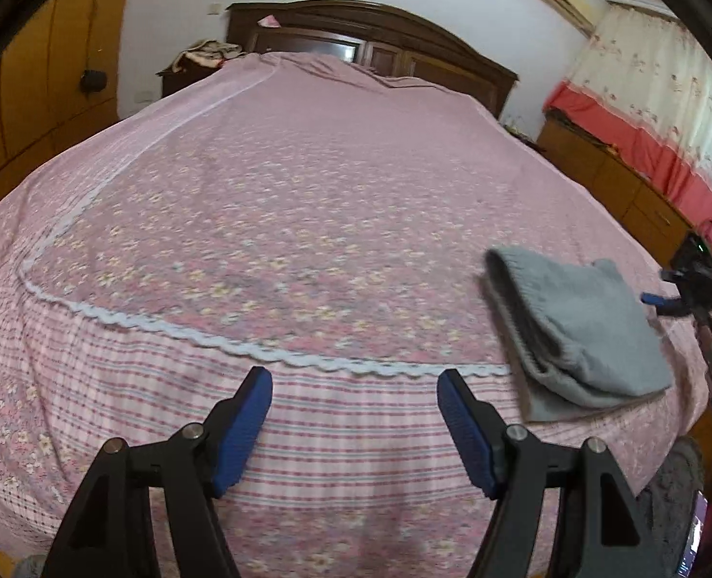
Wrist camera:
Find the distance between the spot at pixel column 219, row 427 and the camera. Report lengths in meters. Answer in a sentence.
The range from the camera to the spot at pixel column 219, row 427 is 0.075m.
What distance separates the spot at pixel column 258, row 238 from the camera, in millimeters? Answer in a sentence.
The estimated depth of the spot at pixel column 258, row 238 from the camera is 281mm.
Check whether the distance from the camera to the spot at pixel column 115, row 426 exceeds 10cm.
Yes
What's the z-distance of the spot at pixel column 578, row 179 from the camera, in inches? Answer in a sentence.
From where the picture was taken, the spot at pixel column 578, row 179 is about 74.5in away.
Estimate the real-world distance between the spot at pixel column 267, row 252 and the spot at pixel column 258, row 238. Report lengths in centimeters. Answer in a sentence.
distance from the spot at pixel column 267, row 252 to the spot at pixel column 258, row 238 is roughly 2.3cm
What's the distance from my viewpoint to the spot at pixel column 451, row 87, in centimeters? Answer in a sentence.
The spot at pixel column 451, row 87 appears at a camera distance of 204.4cm.
